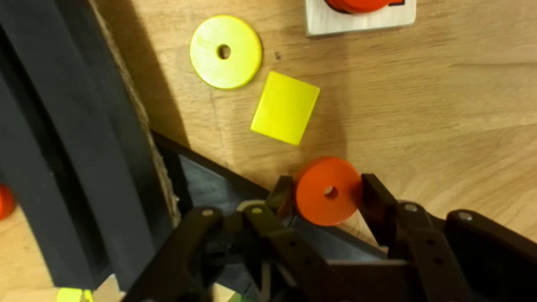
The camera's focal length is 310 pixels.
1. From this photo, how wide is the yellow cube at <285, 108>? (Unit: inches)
1.1 inches.
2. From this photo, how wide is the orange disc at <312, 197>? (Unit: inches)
1.3 inches.
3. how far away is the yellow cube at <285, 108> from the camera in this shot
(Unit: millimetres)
156 millimetres.
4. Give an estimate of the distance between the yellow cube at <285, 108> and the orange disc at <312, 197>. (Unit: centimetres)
4.7 centimetres.
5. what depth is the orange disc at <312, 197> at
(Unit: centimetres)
15.6 centimetres.
